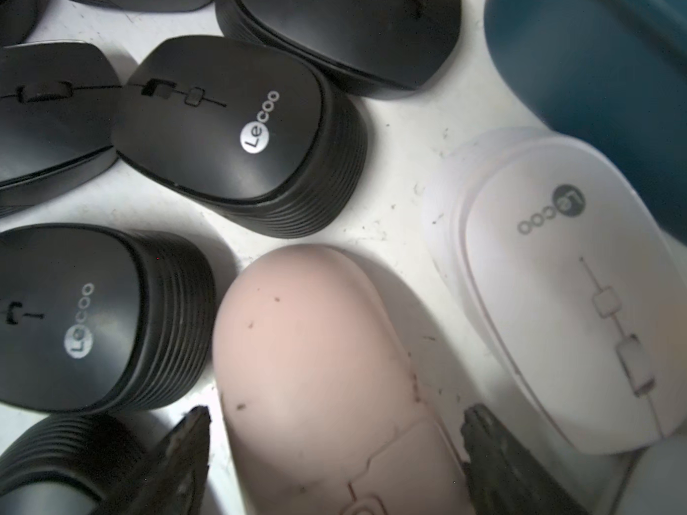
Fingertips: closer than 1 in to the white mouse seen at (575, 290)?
No
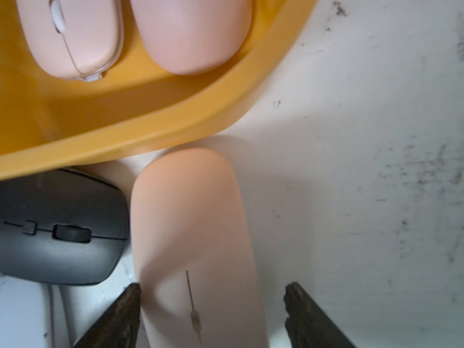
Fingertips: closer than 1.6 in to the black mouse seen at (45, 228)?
No
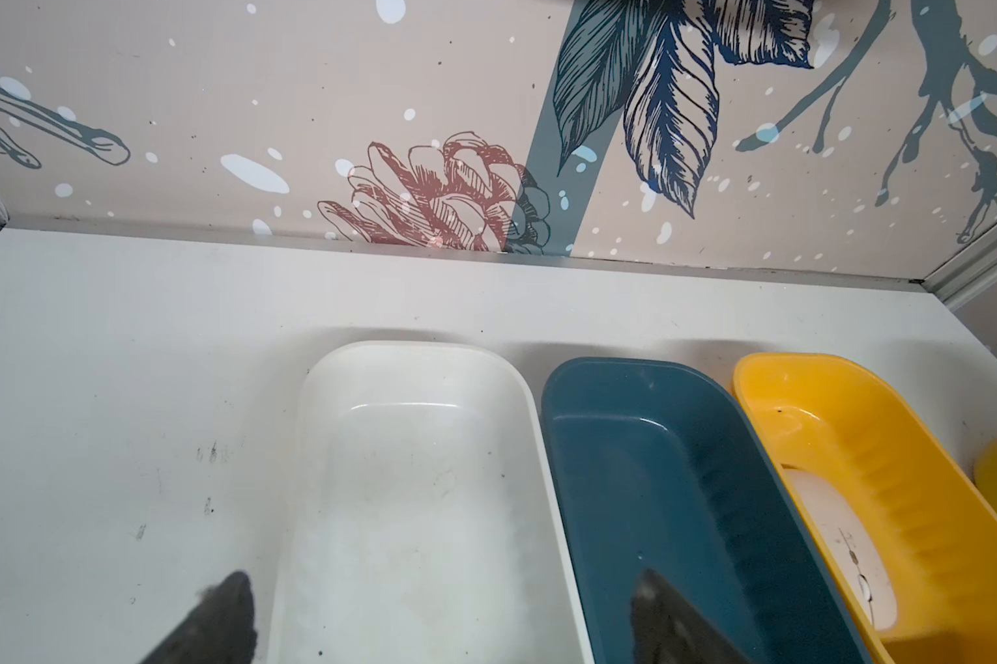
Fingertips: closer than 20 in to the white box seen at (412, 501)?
Yes
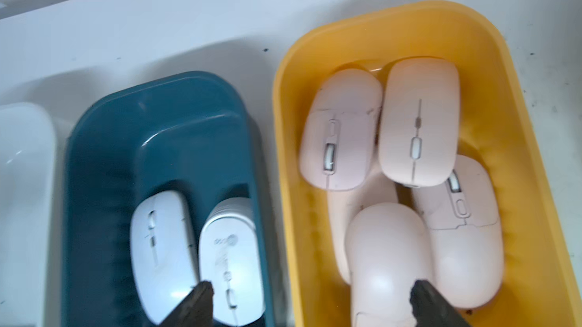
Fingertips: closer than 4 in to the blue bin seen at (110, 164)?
No
